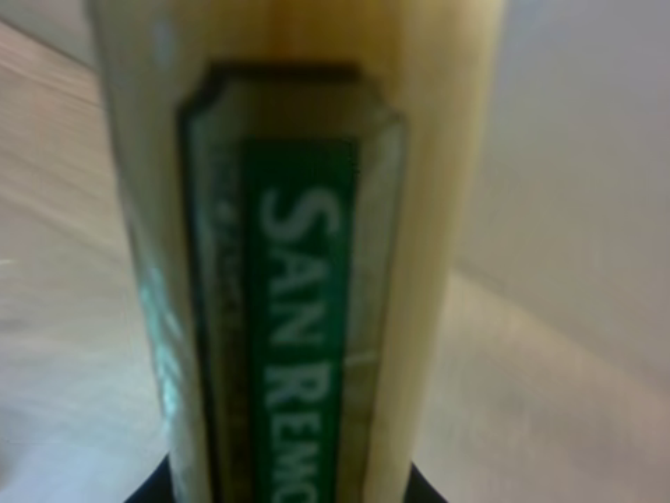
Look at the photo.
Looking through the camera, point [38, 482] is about 12.5 inches away.
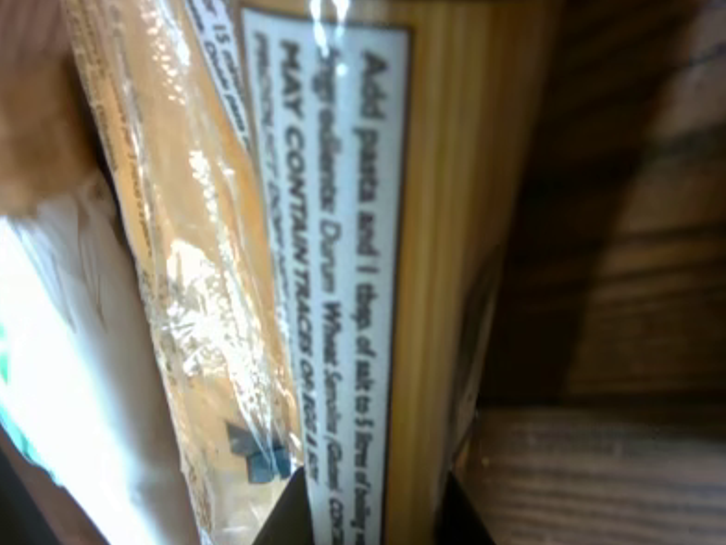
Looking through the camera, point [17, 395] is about 6.0 inches away.
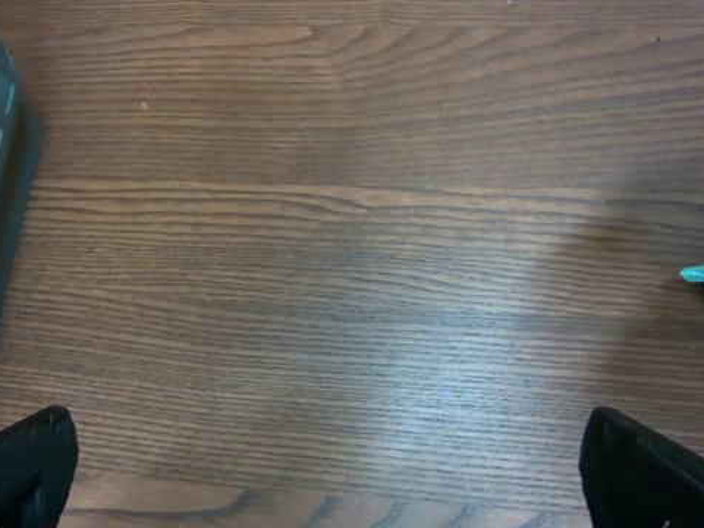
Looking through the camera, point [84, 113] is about 11.6 inches away.
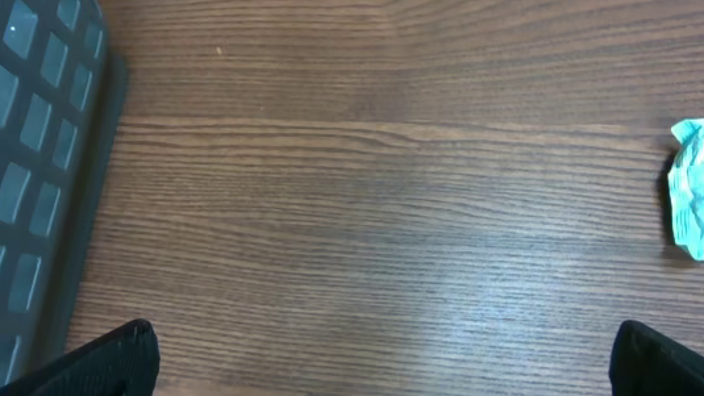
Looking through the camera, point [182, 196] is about 10.7 inches away.
